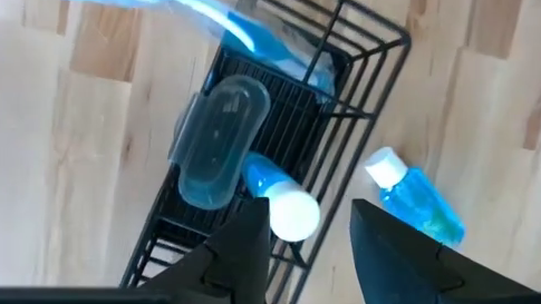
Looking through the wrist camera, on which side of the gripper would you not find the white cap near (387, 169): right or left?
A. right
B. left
B.

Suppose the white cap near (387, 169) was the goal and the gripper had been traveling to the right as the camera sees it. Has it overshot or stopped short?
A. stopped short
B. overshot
A.

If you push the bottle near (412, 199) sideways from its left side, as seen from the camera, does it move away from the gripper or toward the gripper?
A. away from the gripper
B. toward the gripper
A.

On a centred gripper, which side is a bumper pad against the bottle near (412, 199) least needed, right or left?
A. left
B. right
A.

